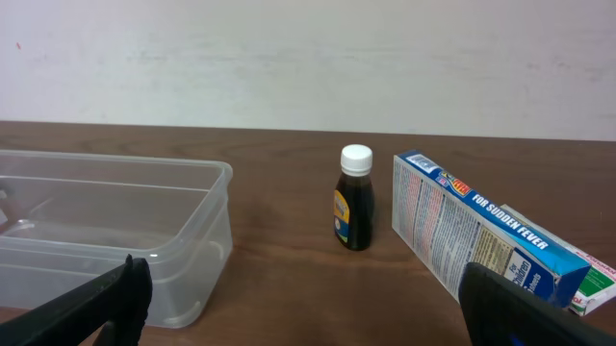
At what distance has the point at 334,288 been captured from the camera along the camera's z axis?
0.29 metres

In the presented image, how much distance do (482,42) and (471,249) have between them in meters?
0.41

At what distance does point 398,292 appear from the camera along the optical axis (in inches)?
11.39

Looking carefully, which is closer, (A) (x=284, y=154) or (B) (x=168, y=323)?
(B) (x=168, y=323)

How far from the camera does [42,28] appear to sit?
0.60 metres

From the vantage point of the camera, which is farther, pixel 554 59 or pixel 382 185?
pixel 554 59

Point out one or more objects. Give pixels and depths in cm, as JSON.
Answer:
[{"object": "blue box", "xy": [473, 235], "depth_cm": 23.6}, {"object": "white cap", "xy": [356, 160], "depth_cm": 29.0}]

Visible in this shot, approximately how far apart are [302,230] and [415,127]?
34.7 centimetres

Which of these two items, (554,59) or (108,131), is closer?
(554,59)

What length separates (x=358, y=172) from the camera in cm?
29.4

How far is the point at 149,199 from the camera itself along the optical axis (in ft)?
1.15

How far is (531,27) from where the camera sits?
48.9 cm

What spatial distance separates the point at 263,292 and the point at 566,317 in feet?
0.87

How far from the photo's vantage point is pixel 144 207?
0.35 m

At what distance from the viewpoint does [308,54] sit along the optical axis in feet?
1.81

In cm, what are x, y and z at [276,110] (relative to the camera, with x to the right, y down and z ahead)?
(-5.6, -12.1, 61.2)

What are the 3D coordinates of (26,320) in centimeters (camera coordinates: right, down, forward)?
(-5.4, 2.9, 6.0)

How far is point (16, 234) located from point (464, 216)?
1.615 feet
